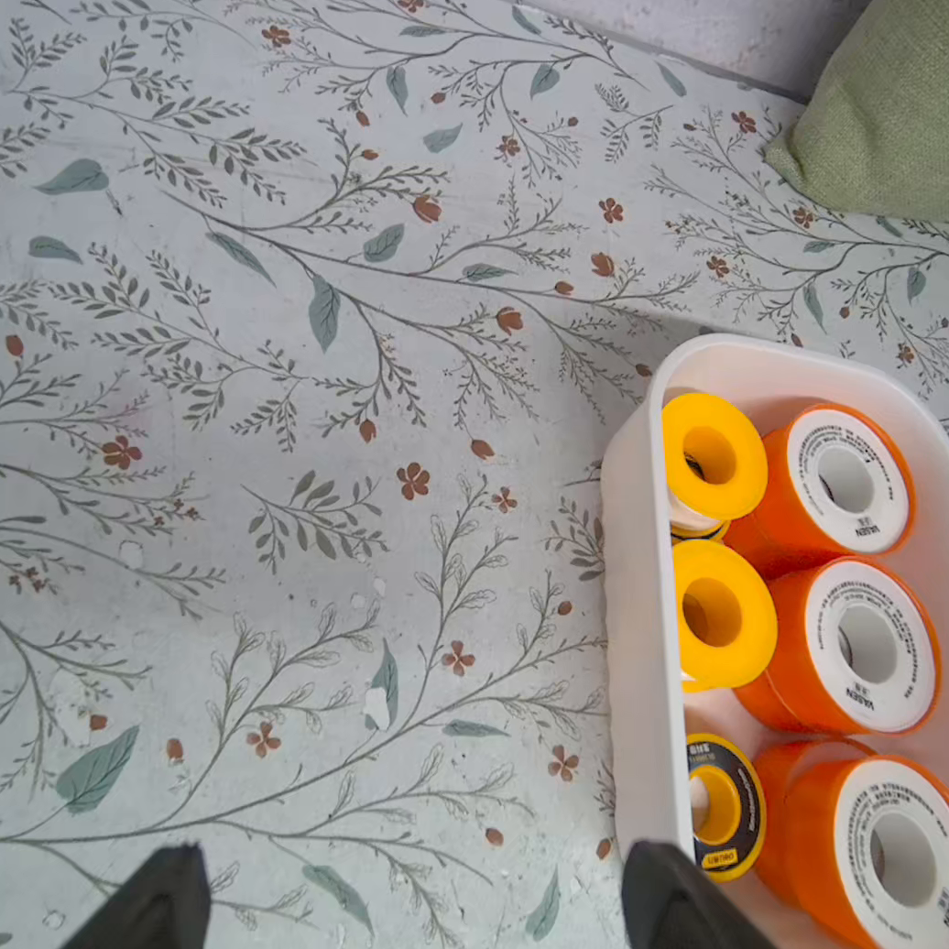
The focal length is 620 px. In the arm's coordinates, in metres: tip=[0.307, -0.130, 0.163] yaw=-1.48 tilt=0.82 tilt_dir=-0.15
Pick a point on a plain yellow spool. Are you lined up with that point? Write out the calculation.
Plain yellow spool: pixel (727, 628)
Where the gripper would land, going straight down: (335, 799)
Offset right in the picture ~ 0.160 m
Offset up in the picture ~ 0.063 m
Picture right, in the arm's axes = (cos(yaw), sin(yaw)) = (cos(-1.48), sin(-1.48)) = (0.091, -0.996)
Picture up, in the arm's axes = (-sin(yaw), cos(yaw)) = (0.996, 0.091)
Move = offset right * picture right + offset up * picture up = 0.160 * (0.091, -0.996) + 0.063 * (0.996, 0.091) = (0.077, -0.154) m
Target = tip + move = (0.307, -0.130) + (0.077, -0.154) = (0.384, -0.284) m
Length of the move = sqrt(0.077**2 + (-0.154)**2) = 0.172 m
Lined up (within 0.02 m)? 0.172 >= 0.02, so no
